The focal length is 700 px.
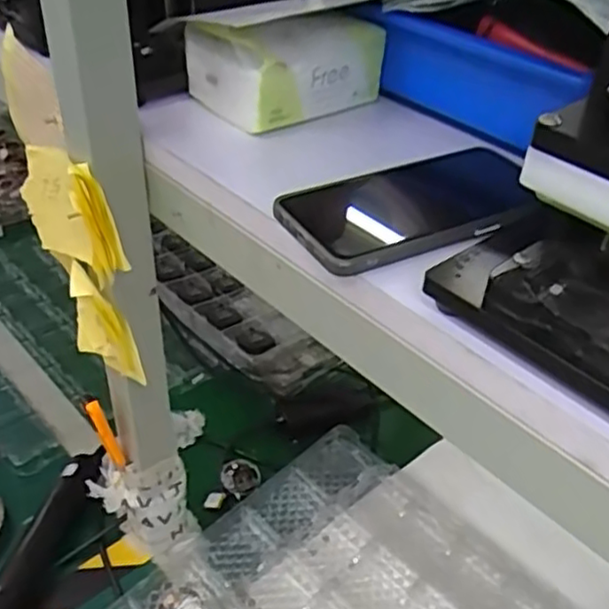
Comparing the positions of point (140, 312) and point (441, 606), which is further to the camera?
point (441, 606)

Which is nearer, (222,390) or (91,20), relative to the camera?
(91,20)

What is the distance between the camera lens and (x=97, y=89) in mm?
445

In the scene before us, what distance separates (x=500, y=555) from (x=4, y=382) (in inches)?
24.50

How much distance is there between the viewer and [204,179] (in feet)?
1.412

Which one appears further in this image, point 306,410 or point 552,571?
point 306,410

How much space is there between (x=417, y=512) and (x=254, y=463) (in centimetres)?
20.3

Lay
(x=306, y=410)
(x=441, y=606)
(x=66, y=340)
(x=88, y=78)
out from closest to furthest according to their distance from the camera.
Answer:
(x=88, y=78), (x=441, y=606), (x=306, y=410), (x=66, y=340)

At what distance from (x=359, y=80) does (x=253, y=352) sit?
450 millimetres

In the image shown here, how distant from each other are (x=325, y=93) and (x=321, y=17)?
4.9cm

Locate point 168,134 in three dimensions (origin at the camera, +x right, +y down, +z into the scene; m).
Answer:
(-0.091, -0.114, 0.471)

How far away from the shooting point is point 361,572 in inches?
27.06

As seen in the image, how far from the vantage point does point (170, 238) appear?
3.536 ft

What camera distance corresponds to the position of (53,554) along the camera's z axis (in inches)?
27.69

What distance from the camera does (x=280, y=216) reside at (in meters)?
0.387

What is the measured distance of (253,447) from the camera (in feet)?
2.828

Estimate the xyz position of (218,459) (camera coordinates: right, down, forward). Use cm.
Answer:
(-10.3, 18.6, 84.0)

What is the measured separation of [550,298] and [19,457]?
0.679 meters

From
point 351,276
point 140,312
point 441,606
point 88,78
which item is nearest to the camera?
point 351,276

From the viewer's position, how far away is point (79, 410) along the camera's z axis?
34.64 inches

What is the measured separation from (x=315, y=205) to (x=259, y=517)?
369mm

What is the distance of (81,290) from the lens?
50.3cm

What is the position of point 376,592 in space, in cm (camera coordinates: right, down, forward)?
(6.9, 27.6, 67.2)
